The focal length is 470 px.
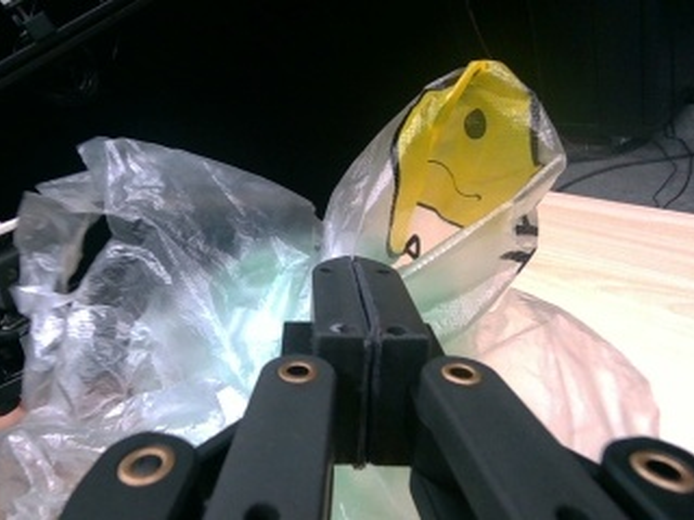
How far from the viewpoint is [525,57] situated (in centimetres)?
149.7

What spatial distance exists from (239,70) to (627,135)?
1.265 m

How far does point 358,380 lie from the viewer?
0.086 metres

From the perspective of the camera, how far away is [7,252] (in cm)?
25.6

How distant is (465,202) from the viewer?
16.7 cm

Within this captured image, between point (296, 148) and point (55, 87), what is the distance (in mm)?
555

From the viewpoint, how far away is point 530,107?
15.0 cm

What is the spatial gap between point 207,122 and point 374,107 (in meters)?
0.498

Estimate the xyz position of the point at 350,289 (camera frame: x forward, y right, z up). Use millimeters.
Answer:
(112, 1, -7)

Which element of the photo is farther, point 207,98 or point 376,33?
point 376,33

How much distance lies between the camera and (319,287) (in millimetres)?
113

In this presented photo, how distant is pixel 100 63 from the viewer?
87.4 cm

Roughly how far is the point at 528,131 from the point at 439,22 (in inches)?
56.56

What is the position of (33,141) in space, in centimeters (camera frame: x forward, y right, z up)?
(84.0, -59.5, 22.5)

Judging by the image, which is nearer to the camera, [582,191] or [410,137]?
[410,137]

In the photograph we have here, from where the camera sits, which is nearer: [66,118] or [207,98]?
[66,118]

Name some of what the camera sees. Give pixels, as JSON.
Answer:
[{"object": "bag", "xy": [170, 282]}]

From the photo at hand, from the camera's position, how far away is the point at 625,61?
1.436 meters
